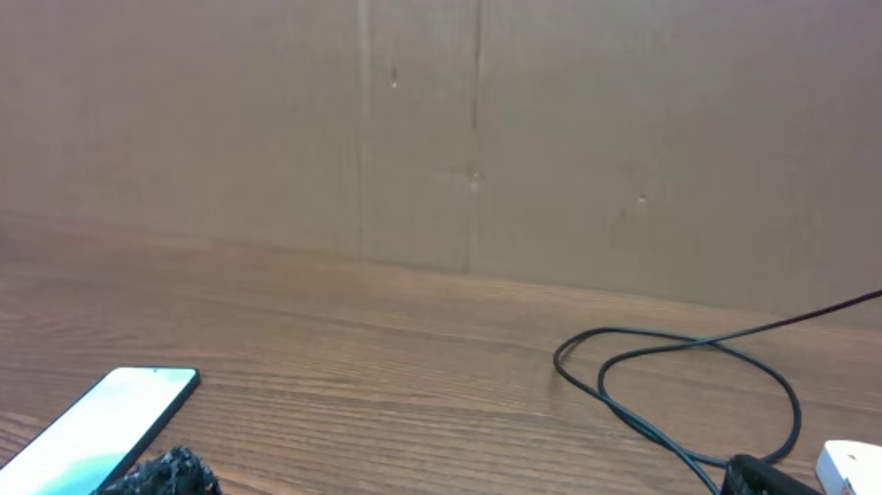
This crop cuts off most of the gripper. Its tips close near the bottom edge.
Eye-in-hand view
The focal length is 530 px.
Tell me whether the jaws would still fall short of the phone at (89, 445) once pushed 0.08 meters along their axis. Yes.
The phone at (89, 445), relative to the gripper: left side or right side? Left, that's it.
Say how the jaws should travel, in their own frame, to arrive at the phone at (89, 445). Move 0.261 meters left, 0.175 meters down and 0.204 meters forward.
